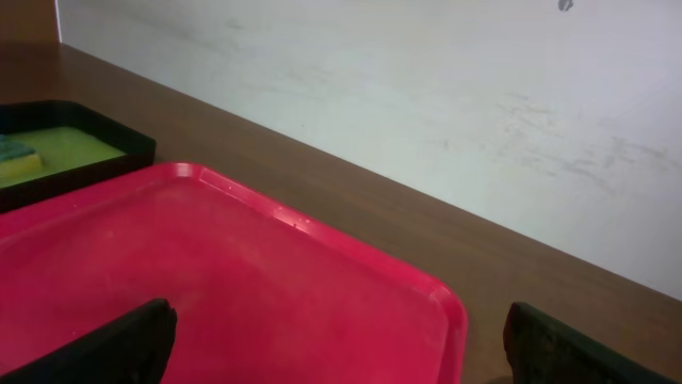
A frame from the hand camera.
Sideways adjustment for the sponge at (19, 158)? About 344 millimetres left.
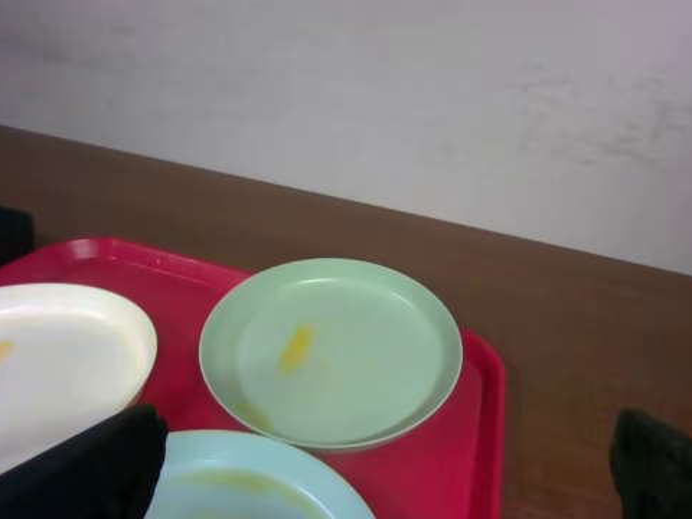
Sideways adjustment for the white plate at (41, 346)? About 246 millimetres left.
